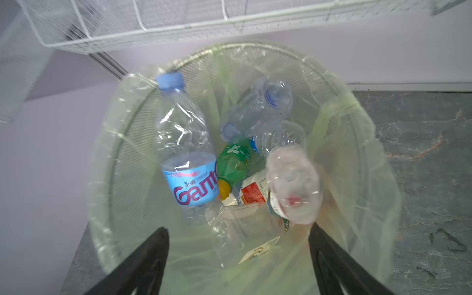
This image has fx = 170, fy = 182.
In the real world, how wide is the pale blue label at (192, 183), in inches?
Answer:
2.3
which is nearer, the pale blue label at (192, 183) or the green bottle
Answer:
pale blue label
